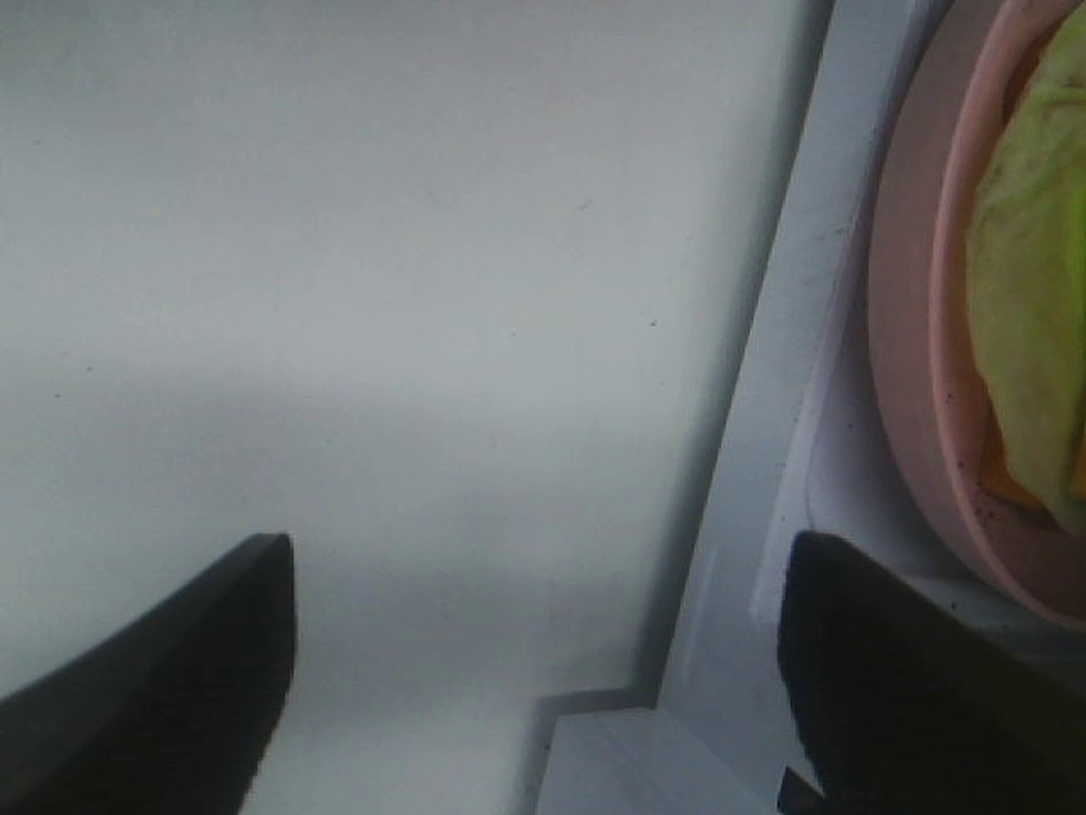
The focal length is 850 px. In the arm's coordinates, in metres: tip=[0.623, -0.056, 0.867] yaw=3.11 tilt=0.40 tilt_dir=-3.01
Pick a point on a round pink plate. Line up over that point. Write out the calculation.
Round pink plate: pixel (978, 63)
Going straight down, the gripper lands at: (359, 370)
Offset right in the picture ≈ 0.128 m
Offset up in the picture ≈ 0.077 m
Picture right, in the arm's axes = (cos(yaw), sin(yaw)) = (cos(3.11), sin(3.11)) = (-1.000, 0.032)
Picture up, in the arm's axes = (-sin(yaw), cos(yaw)) = (-0.032, -1.000)
Move = offset right × picture right + offset up × picture up = 0.128 × (-1.000, 0.032) + 0.077 × (-0.032, -1.000) = (-0.130, -0.073) m
New position = tip + move = (0.623, -0.056) + (-0.130, -0.073) = (0.493, -0.129) m
Length of the move = √((-0.130)² + (-0.073)²) = 0.149 m
Lined up before the move (within 0.02 m)? 0.149 ≥ 0.02, so no
